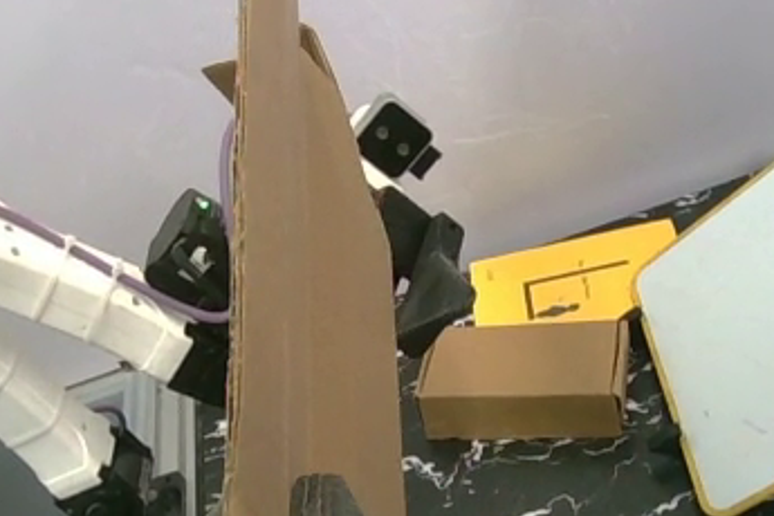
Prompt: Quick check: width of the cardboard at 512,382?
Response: 4.2 inches

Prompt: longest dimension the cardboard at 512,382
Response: 7.2 inches

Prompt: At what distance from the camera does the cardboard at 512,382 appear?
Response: 31.0 inches

